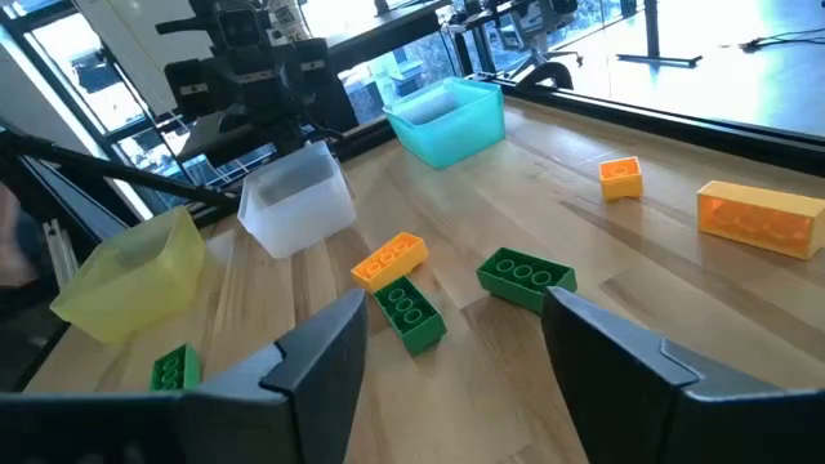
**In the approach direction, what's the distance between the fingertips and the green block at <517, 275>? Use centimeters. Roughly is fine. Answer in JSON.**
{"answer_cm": 18}

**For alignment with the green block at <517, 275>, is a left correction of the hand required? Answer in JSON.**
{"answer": false}

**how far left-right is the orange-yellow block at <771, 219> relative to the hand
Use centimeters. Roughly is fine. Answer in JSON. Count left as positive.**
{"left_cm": -21}

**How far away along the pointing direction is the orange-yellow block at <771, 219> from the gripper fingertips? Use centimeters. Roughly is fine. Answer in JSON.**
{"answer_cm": 15}

